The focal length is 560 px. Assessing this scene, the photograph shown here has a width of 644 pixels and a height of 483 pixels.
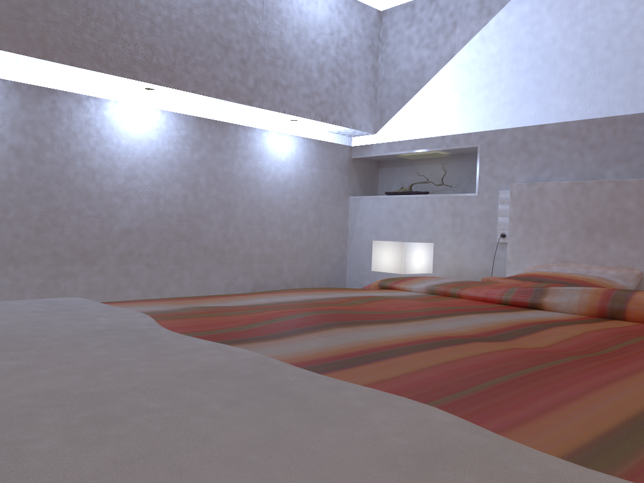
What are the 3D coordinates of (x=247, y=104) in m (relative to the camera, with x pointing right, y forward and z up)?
(-0.41, 3.07, 0.76)

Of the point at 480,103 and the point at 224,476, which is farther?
the point at 480,103

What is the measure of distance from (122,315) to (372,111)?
291 centimetres

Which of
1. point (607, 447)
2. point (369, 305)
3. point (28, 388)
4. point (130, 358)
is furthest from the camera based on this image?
point (369, 305)

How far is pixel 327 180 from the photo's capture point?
3.81 meters

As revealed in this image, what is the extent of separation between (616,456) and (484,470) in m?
0.17

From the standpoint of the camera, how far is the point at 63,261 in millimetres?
2654

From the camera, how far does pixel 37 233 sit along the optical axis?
2.57 metres

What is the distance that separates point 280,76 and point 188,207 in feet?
3.02

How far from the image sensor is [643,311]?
1.55 metres

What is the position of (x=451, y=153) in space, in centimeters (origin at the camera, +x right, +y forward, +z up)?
(84, 360, 57)

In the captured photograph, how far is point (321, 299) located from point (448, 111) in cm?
207

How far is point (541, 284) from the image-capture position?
200cm

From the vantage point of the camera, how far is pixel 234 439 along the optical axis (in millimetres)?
505

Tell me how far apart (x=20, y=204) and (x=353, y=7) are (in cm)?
233

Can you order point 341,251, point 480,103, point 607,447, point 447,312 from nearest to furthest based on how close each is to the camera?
point 607,447
point 447,312
point 480,103
point 341,251

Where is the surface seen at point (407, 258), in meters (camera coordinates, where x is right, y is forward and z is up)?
(0.45, 2.94, -0.09)

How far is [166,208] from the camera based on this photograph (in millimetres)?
3003

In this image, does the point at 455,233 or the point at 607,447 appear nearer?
the point at 607,447

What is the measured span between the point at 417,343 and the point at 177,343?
17.3 inches

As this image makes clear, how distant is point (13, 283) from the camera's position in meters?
2.51

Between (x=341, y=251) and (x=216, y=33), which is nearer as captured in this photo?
(x=216, y=33)

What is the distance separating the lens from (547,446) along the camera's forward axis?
559mm
